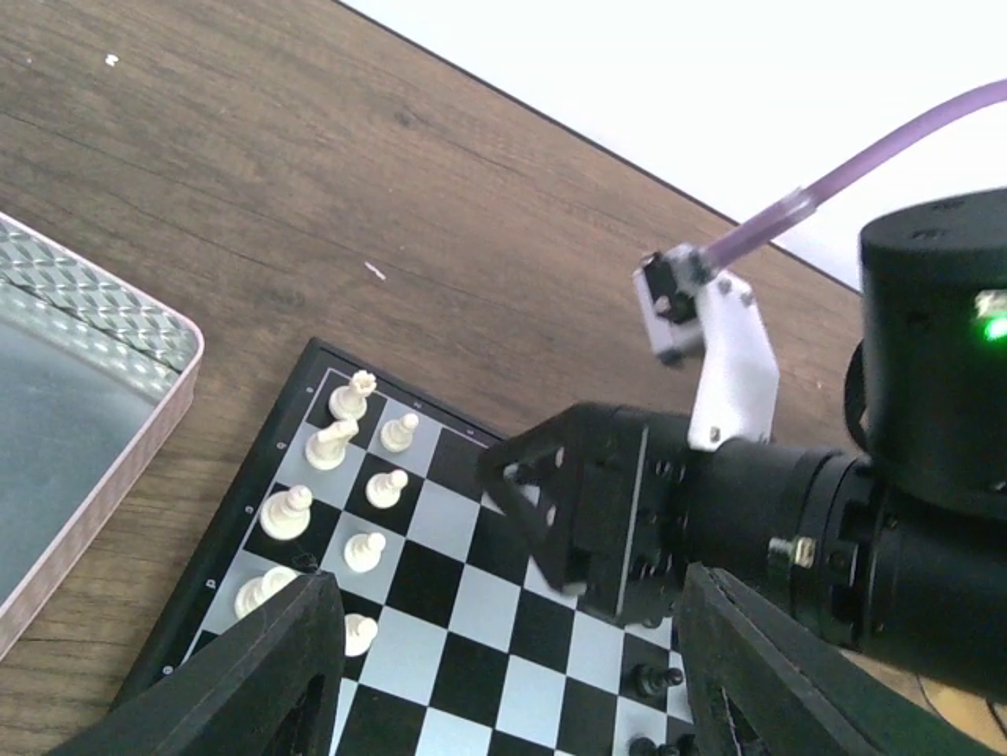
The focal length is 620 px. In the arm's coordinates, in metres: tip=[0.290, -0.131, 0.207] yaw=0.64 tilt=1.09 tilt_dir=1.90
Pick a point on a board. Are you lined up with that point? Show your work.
Board: at (483, 662)
Going straight down, the gripper lands at: (259, 706)
Gap right in the picture ≈ 0.090 m
Gap up in the picture ≈ 0.020 m
Picture right, in the arm's axes = (cos(yaw), sin(yaw)) = (cos(0.64), sin(0.64)) = (0.802, 0.597)
Picture up, in the arm's axes = (-sin(yaw), cos(yaw)) = (-0.597, 0.802)
Move = gap right × picture right + gap up × picture up = 0.090 × (0.802, 0.597) + 0.020 × (-0.597, 0.802) = (0.060, 0.070) m
New position = tip + move = (0.290, -0.131) + (0.060, 0.070) = (0.350, -0.061) m
Length of the move = √(0.060² + 0.070²) = 0.092 m
Lined up (within 0.02 m)? 0.092 ≥ 0.02, so no
